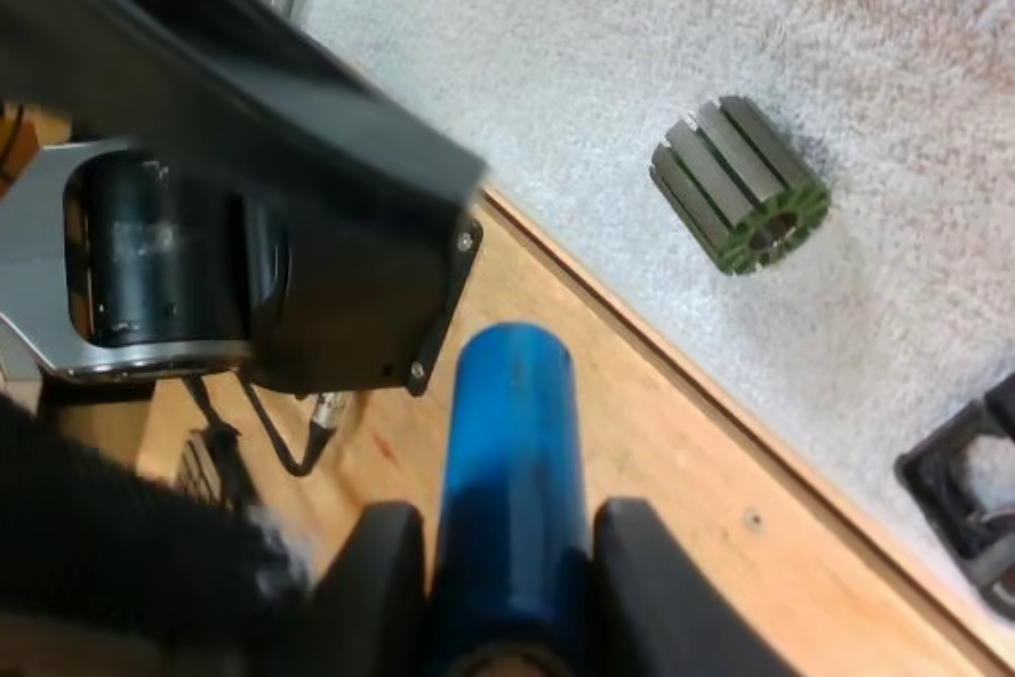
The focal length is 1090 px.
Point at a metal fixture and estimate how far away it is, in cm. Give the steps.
Pixel: (750, 201)
Edges: (688, 119), (789, 251)
Apparent span = √((789 - 688)² + (251 - 119)²) = 166 px
Physical span ≈ 5.3 cm
Depth = focal length × physical span / apparent span = 1090 × 5.3 / 166 = 34.8 cm
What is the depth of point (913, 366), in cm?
31.6
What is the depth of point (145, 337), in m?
0.412
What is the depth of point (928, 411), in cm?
31.2
